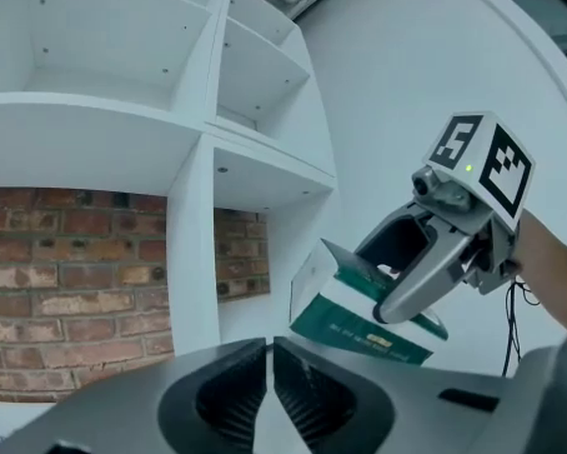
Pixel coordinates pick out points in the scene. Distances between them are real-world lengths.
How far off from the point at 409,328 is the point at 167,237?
0.39 meters

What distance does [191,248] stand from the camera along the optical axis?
20.5 cm

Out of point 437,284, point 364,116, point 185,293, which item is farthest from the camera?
point 364,116

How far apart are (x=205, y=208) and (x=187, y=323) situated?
6.39 inches

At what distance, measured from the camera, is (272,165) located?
0.28 meters

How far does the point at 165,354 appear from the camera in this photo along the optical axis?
352 millimetres

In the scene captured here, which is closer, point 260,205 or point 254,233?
point 260,205

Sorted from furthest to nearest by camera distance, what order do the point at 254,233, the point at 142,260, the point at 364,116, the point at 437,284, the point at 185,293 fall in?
the point at 254,233, the point at 364,116, the point at 142,260, the point at 185,293, the point at 437,284

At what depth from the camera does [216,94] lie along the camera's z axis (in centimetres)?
22.6

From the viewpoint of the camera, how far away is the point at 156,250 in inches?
15.69

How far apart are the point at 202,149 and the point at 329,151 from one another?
0.30 m

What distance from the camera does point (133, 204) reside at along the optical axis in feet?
1.23

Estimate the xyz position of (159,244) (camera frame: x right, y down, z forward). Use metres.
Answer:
(-0.305, 0.038, 0.406)

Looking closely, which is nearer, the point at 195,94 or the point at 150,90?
the point at 195,94

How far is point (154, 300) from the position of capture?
36.9 cm

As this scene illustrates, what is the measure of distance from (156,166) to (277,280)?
0.39 m

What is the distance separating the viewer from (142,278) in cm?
36.3

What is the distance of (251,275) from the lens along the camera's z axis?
58.0 centimetres

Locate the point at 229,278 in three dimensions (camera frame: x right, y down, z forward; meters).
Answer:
(-0.159, 0.150, 0.524)

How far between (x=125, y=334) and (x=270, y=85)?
2.423ft

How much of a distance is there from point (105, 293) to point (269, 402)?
1.468ft

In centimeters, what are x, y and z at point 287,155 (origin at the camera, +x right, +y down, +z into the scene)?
(0.8, -11.7, 30.3)

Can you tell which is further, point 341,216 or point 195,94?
point 341,216
